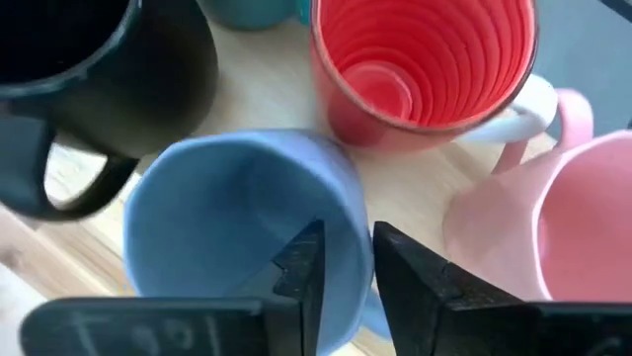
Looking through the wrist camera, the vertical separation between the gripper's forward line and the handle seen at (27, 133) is 3.1 centimetres up.
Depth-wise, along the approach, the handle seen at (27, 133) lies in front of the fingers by 1.8 centimetres.
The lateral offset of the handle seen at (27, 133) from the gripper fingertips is 11.7 centimetres left.
